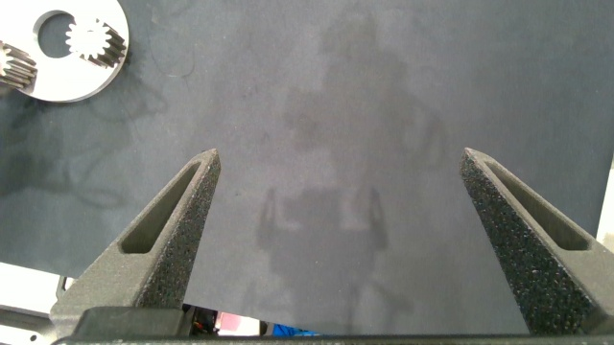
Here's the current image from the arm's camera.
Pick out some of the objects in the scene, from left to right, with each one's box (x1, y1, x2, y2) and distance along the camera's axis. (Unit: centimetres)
1. round metal plate: [0, 0, 129, 102]; 32.0 cm
2. silver metal gear: [66, 18, 127, 68]; 29.3 cm

